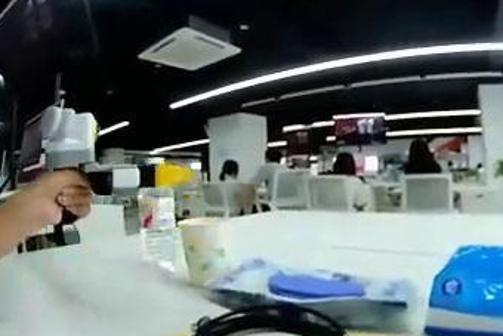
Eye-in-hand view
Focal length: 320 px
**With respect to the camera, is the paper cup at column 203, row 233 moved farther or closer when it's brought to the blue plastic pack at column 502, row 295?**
Closer.

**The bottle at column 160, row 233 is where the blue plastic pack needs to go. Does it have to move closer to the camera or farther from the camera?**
Farther.

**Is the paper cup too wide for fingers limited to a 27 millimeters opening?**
Yep.

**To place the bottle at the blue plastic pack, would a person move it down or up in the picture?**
Down.

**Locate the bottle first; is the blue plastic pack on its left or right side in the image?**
Right.

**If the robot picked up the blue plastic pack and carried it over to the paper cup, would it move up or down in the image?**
Up.

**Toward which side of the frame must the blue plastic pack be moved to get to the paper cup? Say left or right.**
Left.

